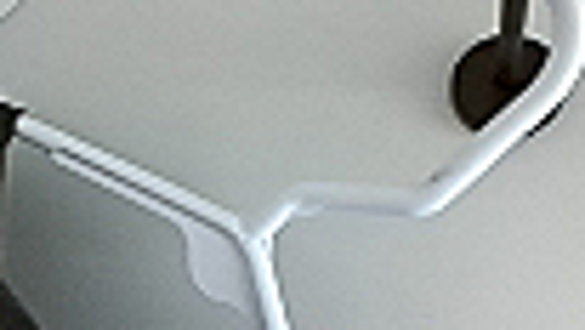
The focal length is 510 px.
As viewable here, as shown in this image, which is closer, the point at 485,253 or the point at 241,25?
the point at 485,253

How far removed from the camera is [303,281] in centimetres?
19.8

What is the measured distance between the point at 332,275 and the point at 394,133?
60mm

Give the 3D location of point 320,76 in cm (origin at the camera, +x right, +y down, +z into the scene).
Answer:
(1.2, -3.7, 21.6)

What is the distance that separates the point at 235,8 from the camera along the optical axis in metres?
0.239

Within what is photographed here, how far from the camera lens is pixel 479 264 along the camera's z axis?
17.7cm

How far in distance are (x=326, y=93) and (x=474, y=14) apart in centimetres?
6.9

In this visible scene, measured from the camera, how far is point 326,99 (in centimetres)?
21.2

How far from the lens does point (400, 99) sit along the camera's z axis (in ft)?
0.665

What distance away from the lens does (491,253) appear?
0.580 ft

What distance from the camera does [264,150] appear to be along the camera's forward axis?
0.213 m

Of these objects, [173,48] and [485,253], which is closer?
[485,253]

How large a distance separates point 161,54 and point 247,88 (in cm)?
5.0

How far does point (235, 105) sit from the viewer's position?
224 millimetres

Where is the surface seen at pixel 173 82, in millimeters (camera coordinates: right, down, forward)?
(-55, -38, 238)

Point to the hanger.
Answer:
(275, 224)

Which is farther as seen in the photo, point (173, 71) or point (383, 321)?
point (173, 71)

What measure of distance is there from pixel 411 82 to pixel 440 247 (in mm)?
67
